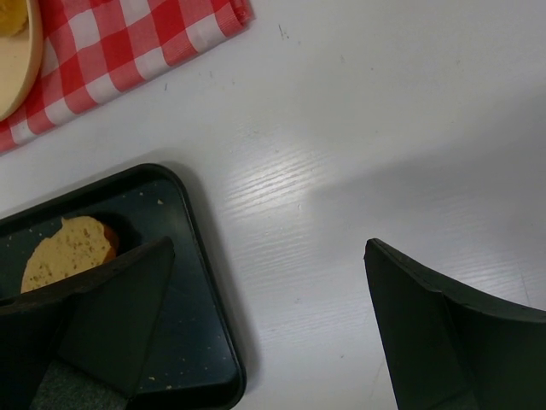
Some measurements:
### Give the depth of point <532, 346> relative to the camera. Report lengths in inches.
roughly 1.9 inches

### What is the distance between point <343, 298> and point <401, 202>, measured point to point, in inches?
roughly 3.7 inches

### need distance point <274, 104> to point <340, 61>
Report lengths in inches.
roughly 2.5 inches

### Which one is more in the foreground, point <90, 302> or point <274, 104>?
point <90, 302>

